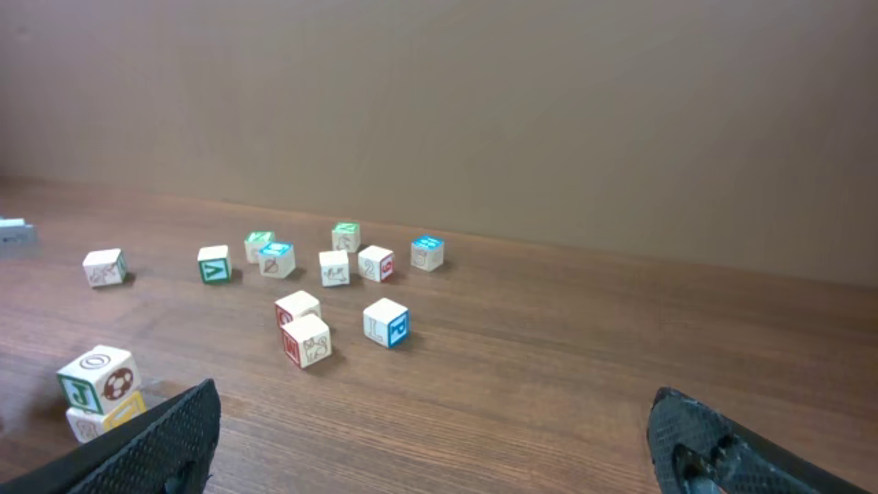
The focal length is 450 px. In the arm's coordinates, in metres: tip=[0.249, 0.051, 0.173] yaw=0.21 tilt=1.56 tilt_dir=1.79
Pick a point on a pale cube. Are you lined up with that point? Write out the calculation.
Pale cube: at (99, 378)
Going straight down, the gripper lands: below the picture
Error right in the picture ~ -0.208 m
Error up in the picture ~ 0.141 m
Picture right, in the arm's axes = (cos(yaw), sin(yaw)) = (cos(0.21), sin(0.21)) = (0.978, 0.208)
Picture up, in the arm's axes = (-sin(yaw), cos(yaw)) = (-0.208, 0.978)
Move = error right * picture right + error up * picture up = -0.208 * (0.978, 0.208) + 0.141 * (-0.208, 0.978) = (-0.233, 0.095) m
Target = tip + move = (0.249, 0.051) + (-0.233, 0.095) = (0.016, 0.146) m
Distance to move = sqrt((-0.233)**2 + 0.095**2) = 0.252 m
Lined up (within 0.02 m)? 0.252 >= 0.02, so no
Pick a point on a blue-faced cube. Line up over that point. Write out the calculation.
Blue-faced cube: at (386, 314)
Going straight down, the gripper lands: below the picture
Error right in the picture ~ -0.041 m
Error up in the picture ~ 0.262 m
Picture right, in the arm's axes = (cos(yaw), sin(yaw)) = (cos(0.21), sin(0.21)) = (0.978, 0.208)
Picture up, in the arm's axes = (-sin(yaw), cos(yaw)) = (-0.208, 0.978)
Move = error right * picture right + error up * picture up = -0.041 * (0.978, 0.208) + 0.262 * (-0.208, 0.978) = (-0.095, 0.248) m
Target = tip + move = (0.249, 0.051) + (-0.095, 0.248) = (0.154, 0.299) m
Distance to move = sqrt((-0.095)**2 + 0.248**2) = 0.266 m
Lined up before the move (within 0.02 m)? 0.266 >= 0.02, so no
